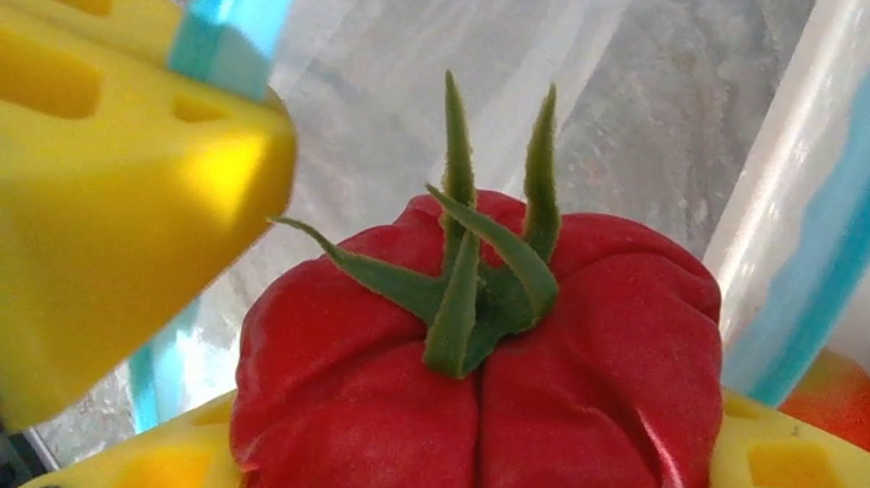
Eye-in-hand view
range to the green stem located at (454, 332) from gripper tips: 35 mm
